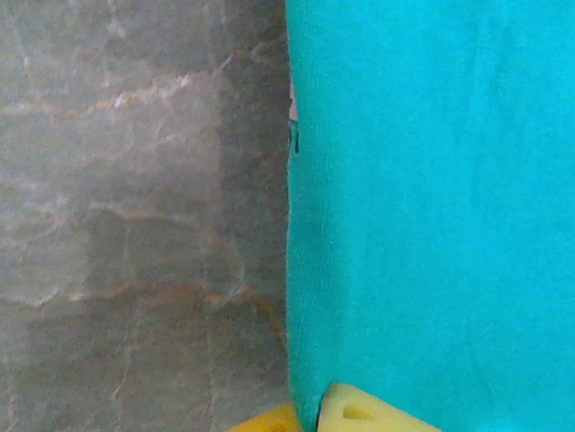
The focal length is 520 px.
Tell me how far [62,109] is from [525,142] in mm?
121

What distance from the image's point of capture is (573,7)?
146mm

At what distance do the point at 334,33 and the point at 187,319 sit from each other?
0.264 feet

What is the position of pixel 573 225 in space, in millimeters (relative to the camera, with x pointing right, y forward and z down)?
(84, 148, 3)

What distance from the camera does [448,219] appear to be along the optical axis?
0.139 metres

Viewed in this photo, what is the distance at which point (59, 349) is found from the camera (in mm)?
120

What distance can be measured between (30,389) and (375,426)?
84 millimetres

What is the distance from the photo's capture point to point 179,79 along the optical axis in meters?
0.127

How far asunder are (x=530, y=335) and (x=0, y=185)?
142 millimetres

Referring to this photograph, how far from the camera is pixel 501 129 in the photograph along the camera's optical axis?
0.467ft

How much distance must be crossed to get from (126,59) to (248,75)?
0.095 feet

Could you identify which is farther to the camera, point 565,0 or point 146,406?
point 565,0

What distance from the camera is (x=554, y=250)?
0.480 feet

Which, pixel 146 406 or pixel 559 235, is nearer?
pixel 146 406

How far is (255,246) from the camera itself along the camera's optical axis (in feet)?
0.433

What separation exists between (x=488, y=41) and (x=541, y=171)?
0.130ft

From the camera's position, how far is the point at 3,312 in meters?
0.117

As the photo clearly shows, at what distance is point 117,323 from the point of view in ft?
0.405

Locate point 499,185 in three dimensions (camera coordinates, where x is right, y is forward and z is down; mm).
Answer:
(59, 142, -9)

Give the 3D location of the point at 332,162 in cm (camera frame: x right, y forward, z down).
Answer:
(1.1, 13.1, -1.3)
